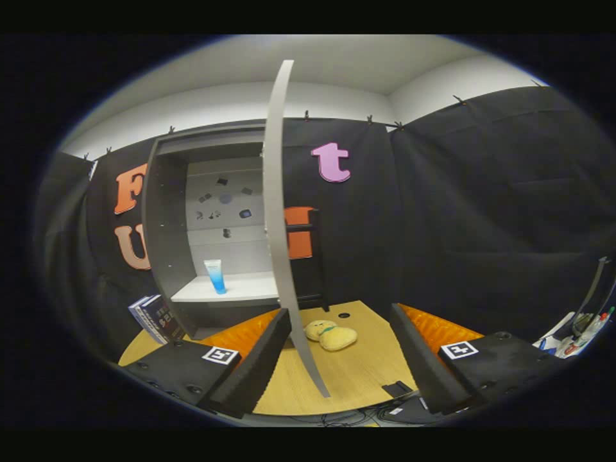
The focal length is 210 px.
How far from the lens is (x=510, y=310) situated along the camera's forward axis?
1.918ft

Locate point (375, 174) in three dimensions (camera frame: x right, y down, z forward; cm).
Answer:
(37.4, -37.9, 112.2)

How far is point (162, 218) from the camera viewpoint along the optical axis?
563mm

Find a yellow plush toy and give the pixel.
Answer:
(331, 335)

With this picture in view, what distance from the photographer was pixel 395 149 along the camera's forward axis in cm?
116.6

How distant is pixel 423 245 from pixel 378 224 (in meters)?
0.29

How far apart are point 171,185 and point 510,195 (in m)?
1.39

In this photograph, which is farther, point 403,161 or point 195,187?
point 403,161

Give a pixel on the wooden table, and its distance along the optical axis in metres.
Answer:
(346, 375), 0.502 metres

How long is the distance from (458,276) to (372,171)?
82.7 centimetres

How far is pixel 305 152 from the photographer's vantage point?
105.5 cm

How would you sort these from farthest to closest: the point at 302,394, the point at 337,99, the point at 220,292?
the point at 337,99 > the point at 220,292 > the point at 302,394

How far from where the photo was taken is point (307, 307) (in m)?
1.08

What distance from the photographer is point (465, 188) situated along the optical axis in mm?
812

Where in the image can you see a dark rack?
[312,256]

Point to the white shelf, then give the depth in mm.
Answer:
[230, 292], 616 mm

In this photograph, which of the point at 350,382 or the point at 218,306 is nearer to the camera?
the point at 350,382

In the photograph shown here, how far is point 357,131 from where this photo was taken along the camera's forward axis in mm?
1102

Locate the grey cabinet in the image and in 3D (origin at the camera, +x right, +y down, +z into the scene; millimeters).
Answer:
[169,224], at (-483, -29, 615)

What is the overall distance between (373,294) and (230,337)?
46.49 inches

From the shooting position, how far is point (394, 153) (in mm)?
1172

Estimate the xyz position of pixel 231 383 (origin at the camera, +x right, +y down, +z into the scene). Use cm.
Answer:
(-3.4, 6.9, 5.9)
